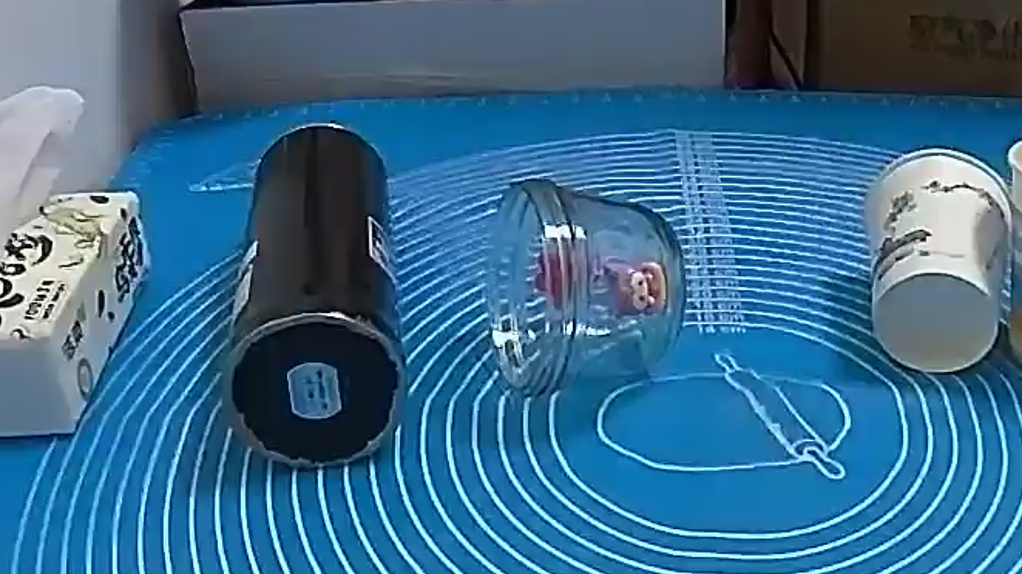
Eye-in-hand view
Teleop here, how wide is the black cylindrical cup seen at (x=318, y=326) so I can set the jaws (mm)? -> Around 59 mm.
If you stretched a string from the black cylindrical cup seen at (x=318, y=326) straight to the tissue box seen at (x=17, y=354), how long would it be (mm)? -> Around 135 mm.
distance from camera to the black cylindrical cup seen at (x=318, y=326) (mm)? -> Around 402 mm.
